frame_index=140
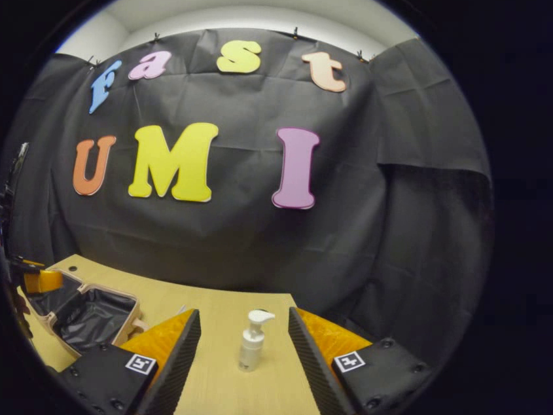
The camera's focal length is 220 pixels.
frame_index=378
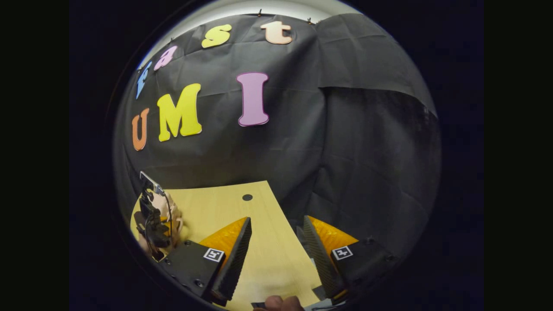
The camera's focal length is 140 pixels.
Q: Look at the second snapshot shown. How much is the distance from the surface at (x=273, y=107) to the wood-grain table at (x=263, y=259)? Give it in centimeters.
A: 78.6 cm
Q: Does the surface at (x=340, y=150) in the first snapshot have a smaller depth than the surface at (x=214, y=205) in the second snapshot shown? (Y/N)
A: N
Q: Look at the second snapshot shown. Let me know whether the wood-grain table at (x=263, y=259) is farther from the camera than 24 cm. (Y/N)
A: Y
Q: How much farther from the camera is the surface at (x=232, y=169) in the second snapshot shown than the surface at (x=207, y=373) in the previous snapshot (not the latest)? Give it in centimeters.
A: 47.4 cm
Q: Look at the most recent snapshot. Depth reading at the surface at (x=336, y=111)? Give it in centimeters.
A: 76.5 cm
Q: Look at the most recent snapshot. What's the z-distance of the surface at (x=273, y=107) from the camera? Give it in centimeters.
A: 70.4 cm
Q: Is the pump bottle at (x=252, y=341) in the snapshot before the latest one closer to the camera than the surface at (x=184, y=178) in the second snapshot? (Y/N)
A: Y
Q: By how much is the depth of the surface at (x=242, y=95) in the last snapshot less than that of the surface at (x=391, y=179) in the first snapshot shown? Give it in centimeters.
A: 26.0 cm
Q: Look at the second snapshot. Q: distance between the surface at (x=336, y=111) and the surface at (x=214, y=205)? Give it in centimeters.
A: 93.5 cm
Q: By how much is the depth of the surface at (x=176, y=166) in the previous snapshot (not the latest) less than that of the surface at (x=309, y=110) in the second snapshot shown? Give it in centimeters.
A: 11.6 cm
